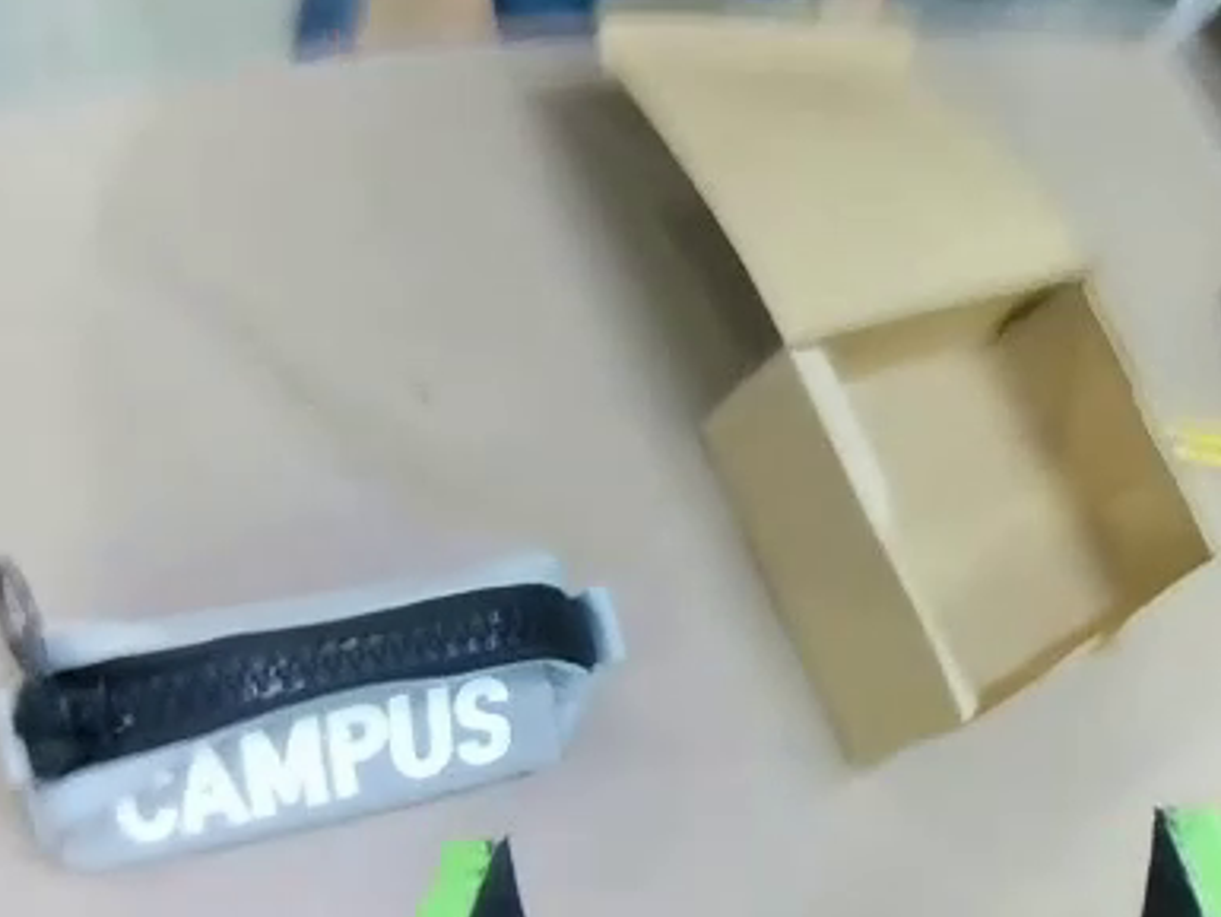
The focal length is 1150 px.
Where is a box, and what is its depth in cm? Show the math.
Location: (953, 487)
Edge pixels: (745, 13), (1036, 675)
Apparent span = √((1036 − 745)² + (675 − 13)²) = 723 px
Actual span ≈ 39.5 cm
Distance from the camera = focal length × actual span ÷ apparent span = 1150 × 39.5 ÷ 723 = 62.8 cm
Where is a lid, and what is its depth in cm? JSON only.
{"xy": [867, 201], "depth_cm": 55.8}
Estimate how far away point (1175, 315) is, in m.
0.817
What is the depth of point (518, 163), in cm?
56.0
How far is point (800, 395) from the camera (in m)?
0.492
